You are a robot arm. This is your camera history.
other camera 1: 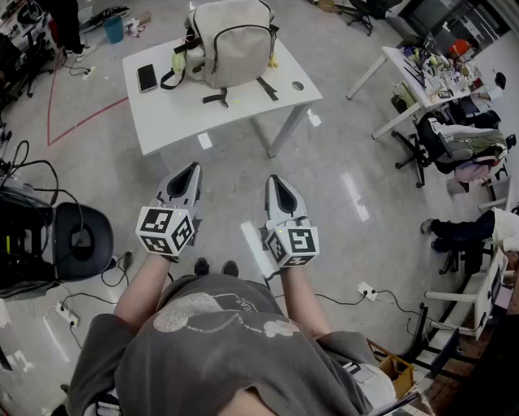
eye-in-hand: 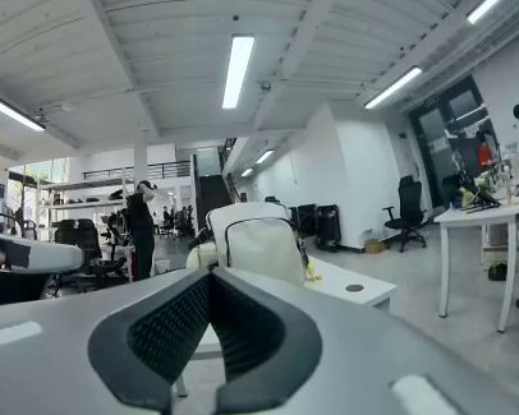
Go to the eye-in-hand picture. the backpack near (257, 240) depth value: 0.62 m.
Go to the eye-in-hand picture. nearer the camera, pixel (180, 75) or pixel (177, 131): Pixel (180, 75).
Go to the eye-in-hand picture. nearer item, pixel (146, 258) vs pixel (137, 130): Pixel (146, 258).
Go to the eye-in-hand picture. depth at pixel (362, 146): 3.44 m.
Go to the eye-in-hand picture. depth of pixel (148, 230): 2.21 m.
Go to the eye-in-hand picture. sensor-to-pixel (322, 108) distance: 3.43 m.
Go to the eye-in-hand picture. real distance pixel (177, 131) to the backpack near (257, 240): 3.49 m.
